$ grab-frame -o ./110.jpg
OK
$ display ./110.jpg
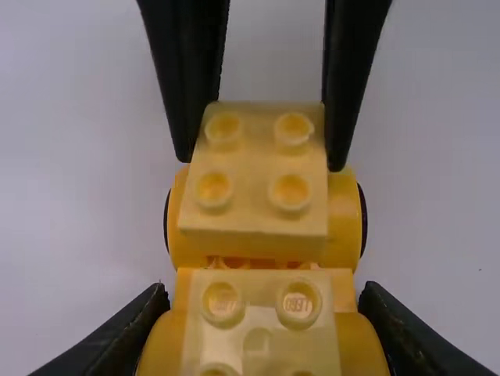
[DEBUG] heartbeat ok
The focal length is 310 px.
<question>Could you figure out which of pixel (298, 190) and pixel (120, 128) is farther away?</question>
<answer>Pixel (120, 128) is more distant.</answer>
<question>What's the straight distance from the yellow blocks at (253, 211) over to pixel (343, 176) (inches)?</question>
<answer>Close to 1.4 inches.</answer>
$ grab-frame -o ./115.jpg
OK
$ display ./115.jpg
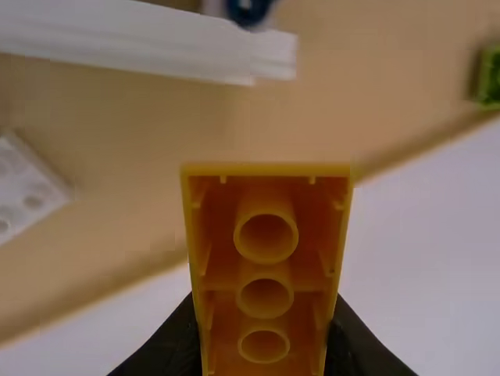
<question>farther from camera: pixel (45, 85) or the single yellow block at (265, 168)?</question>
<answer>My answer is pixel (45, 85).</answer>
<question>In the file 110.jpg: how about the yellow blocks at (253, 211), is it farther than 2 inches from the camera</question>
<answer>yes</answer>
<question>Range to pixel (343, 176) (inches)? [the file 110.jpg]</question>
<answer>3.5 inches.</answer>
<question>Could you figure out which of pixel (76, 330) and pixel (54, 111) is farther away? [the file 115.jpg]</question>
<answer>I think pixel (76, 330).</answer>
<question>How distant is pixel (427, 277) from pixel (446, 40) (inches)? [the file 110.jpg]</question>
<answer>About 5.3 inches, straight-line.</answer>
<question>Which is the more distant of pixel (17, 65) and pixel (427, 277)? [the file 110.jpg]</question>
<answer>Pixel (17, 65), I'd say.</answer>
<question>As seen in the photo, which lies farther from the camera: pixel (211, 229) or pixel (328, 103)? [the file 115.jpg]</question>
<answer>The farther one is pixel (328, 103).</answer>
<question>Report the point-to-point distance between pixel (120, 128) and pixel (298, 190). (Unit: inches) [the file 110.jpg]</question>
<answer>Approximately 4.5 inches.</answer>
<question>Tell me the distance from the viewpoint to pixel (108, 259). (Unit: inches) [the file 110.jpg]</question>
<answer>Looks like 4.5 inches.</answer>
